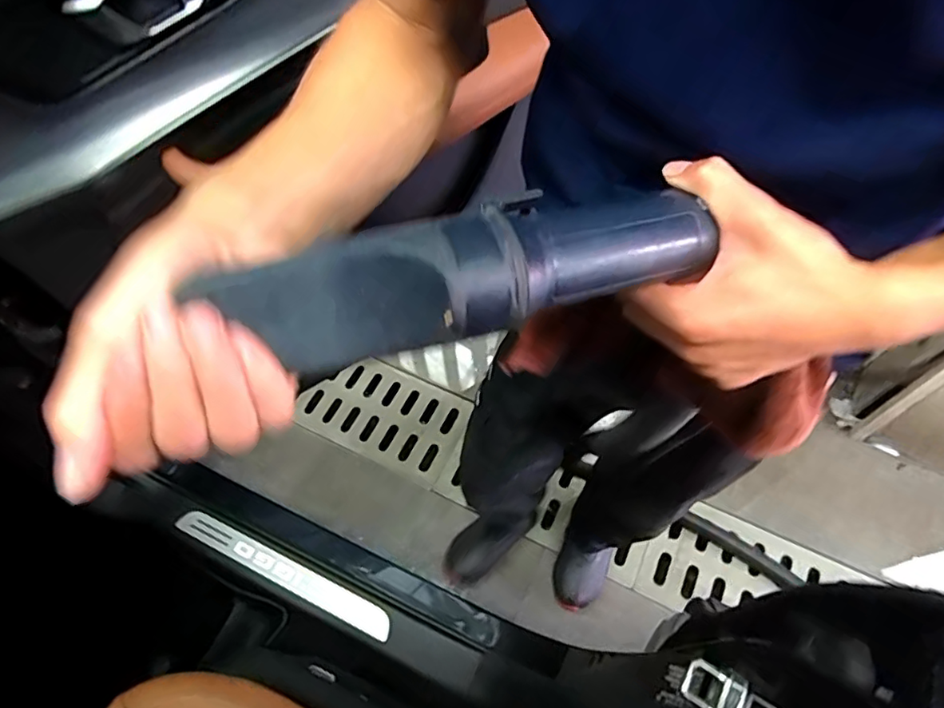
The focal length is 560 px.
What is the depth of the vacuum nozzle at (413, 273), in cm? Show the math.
Edges: (251, 329), (708, 210)
Real span ≈ 21.7 cm
Span in pixels = √((708 - 251)² + (329 - 210)²) = 472 px
Depth = focal length × real span / span in pixels = 560 × 21.7 / 472 = 25.7 cm
